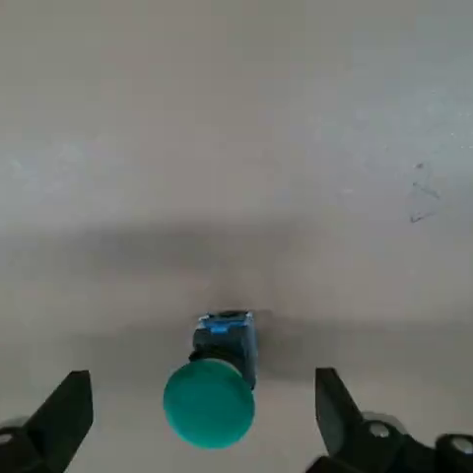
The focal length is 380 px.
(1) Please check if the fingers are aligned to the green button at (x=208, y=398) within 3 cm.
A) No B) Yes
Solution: B
